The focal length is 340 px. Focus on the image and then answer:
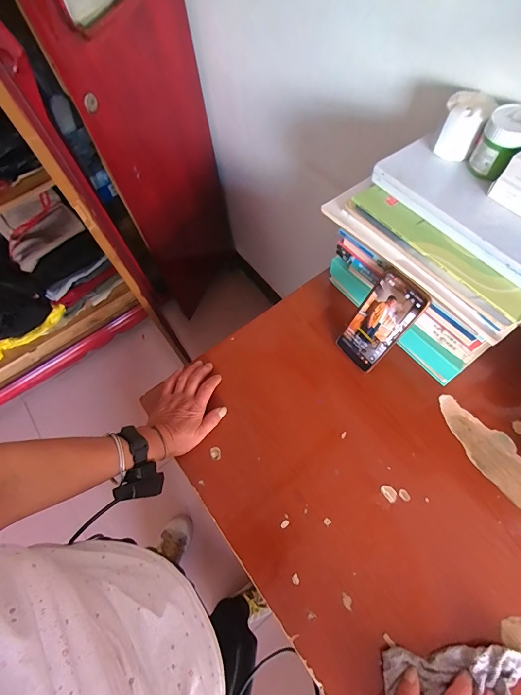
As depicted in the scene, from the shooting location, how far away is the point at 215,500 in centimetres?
50.6

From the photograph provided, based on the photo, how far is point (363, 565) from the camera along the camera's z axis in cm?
45.9

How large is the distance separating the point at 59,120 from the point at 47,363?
2.846 ft

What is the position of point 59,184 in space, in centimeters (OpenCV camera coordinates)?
(-27.5, -22.2, 46.9)

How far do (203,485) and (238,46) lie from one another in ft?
2.95

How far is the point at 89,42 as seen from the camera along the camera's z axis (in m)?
0.58

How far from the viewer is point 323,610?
1.435 ft

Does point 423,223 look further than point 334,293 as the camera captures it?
No

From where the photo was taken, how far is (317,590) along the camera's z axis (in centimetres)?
44.7

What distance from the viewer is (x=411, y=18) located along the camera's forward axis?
0.44 metres

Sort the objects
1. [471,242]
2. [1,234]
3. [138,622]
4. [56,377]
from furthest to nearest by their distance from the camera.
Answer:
[56,377] > [1,234] > [471,242] > [138,622]

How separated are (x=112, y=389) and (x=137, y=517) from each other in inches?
25.00

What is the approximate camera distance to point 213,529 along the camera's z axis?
3.981ft

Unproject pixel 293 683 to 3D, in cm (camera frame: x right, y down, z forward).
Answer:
(7.6, 78.1, 79.8)

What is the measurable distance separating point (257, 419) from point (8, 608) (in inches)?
15.51

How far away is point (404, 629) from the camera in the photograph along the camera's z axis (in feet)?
1.40

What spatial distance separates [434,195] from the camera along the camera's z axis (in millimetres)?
448

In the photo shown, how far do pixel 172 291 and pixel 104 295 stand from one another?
303mm

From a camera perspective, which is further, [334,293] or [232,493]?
[334,293]

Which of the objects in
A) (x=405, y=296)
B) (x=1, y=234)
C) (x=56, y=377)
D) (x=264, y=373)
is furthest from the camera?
(x=56, y=377)

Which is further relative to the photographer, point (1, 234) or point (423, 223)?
point (1, 234)

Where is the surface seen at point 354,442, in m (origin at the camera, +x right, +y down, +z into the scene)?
(0.144, 0.146, 0.526)

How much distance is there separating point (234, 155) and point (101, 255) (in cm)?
59.4
